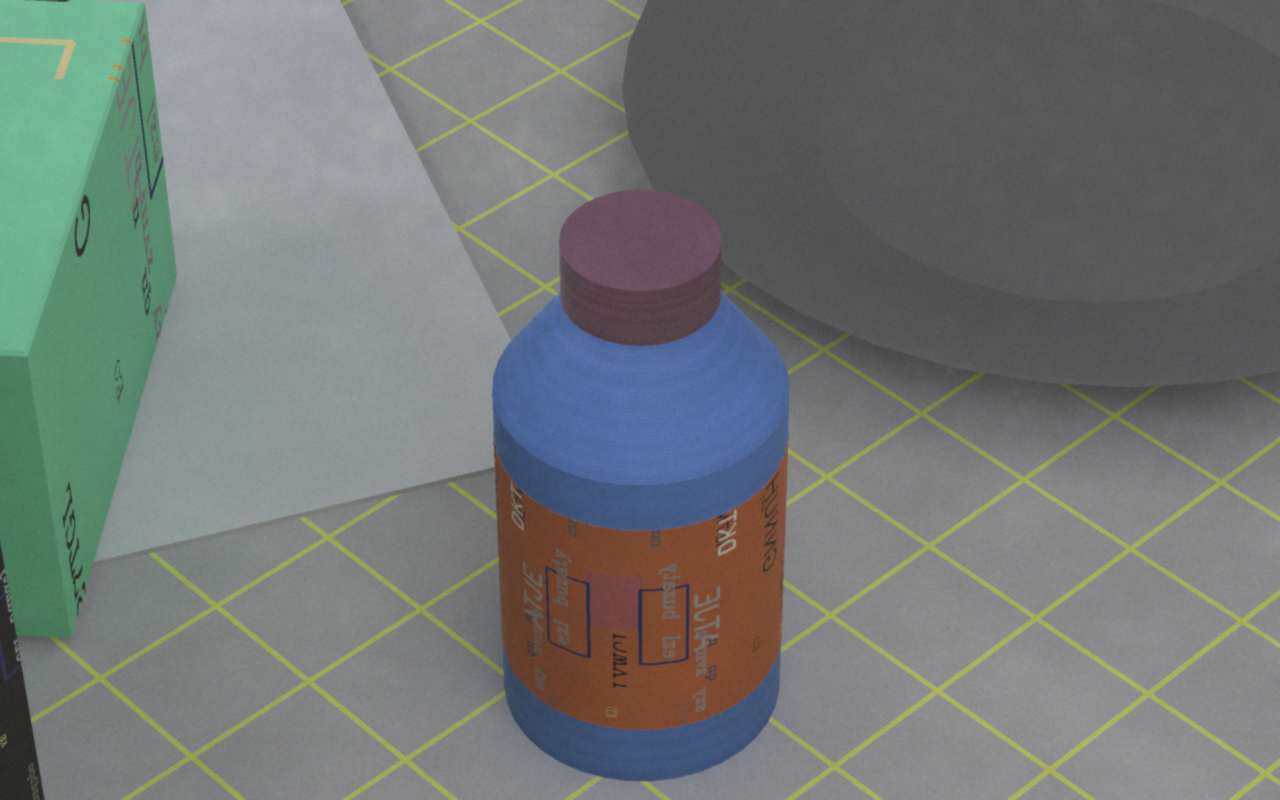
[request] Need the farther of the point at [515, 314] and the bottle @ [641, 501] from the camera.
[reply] point at [515, 314]
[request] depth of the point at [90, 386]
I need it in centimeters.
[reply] 72.2
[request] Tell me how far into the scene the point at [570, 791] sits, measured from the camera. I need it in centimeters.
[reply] 68.7
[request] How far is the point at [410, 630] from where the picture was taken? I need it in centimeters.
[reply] 72.1
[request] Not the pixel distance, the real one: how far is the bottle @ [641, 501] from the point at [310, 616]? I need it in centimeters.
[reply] 11.4
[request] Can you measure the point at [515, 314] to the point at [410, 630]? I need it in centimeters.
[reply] 10.5
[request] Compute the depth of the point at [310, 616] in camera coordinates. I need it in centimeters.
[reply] 72.5
